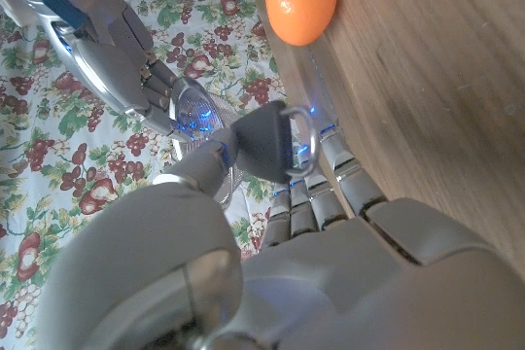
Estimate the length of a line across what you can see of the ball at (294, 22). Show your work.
Physical size ≈ 6.1 cm
Endpoints: (270, 22), (330, 22)
Size in pixels = 330 - 270 = 60 px
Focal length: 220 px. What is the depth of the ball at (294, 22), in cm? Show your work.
Depth = focal length × physical size / size in pixels = 220 × 6.1 / 60 = 22.4 cm
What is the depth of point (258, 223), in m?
0.528
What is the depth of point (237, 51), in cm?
68.2
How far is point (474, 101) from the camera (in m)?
0.120
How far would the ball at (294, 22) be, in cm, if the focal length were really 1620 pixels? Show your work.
Depth = focal length × physical size / size in pixels = 1620 × 6.1 / 60 = 164.7 cm
